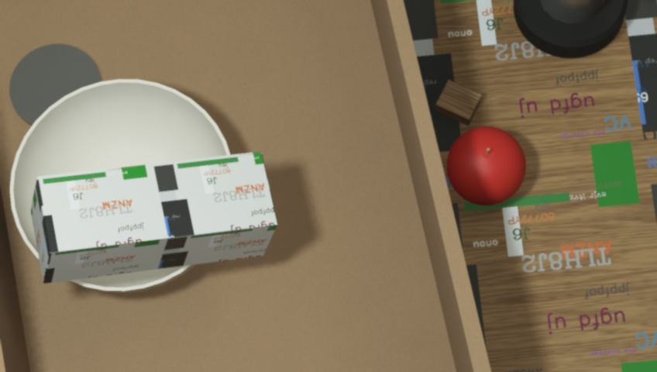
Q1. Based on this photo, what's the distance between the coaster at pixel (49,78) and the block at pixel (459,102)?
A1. about 0.38 m

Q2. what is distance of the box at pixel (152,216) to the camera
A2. about 1.76 m

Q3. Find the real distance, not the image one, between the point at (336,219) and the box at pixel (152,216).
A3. about 0.23 m

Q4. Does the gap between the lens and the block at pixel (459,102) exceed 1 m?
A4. yep

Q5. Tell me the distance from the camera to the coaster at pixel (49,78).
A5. about 1.98 m

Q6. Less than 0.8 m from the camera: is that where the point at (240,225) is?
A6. nope

